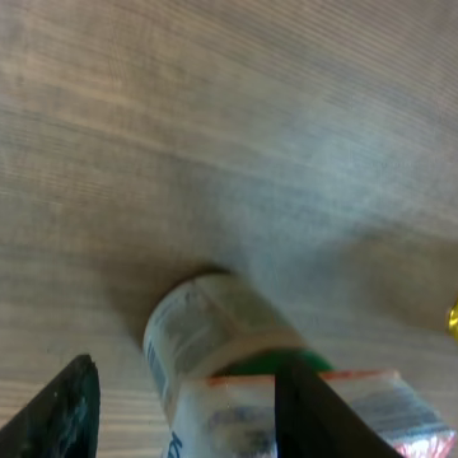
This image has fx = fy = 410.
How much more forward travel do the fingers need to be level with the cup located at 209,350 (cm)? approximately 4.7 cm
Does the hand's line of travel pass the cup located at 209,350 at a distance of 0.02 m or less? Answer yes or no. no
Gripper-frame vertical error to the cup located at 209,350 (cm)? 3.5 cm down
